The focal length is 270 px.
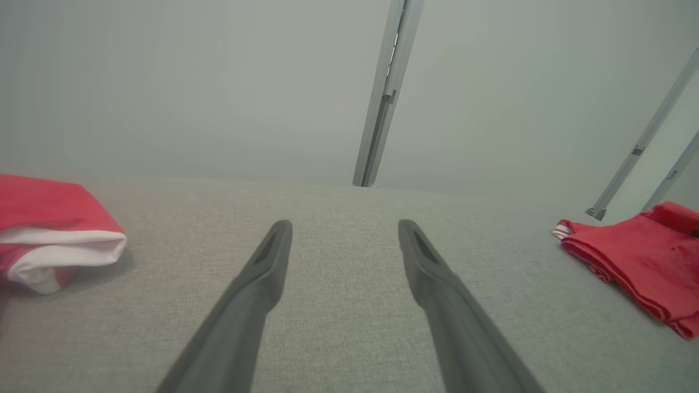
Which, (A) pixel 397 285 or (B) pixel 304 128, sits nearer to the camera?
(A) pixel 397 285

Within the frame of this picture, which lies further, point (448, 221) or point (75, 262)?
point (448, 221)

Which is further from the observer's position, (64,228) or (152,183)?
(152,183)

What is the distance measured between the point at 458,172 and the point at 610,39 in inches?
21.64

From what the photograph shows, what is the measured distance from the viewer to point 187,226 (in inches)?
10.53

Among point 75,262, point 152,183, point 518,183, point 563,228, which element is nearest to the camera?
point 75,262

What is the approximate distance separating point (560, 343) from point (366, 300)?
170 mm

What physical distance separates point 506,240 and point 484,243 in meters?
0.045

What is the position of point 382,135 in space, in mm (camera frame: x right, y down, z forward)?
(92, -152, 743)

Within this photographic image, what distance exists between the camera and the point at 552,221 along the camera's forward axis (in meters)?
0.470

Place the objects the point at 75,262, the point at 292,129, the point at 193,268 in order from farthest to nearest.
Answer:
the point at 292,129
the point at 193,268
the point at 75,262

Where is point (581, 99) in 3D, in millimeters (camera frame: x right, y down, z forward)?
(696, -277, 784)

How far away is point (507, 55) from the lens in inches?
27.33

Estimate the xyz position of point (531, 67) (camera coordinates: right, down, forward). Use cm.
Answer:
(49.3, -33.5, 71.8)

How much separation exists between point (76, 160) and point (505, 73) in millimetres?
1065

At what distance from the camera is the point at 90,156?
1.910ft

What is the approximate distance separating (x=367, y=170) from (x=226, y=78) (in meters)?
0.420

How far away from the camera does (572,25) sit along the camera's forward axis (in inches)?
26.71

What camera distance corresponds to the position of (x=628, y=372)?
0.209 m

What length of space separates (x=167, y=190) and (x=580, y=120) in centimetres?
108.6

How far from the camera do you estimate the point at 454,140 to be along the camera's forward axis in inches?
30.99

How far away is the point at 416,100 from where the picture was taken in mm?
714

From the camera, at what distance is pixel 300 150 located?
699 mm
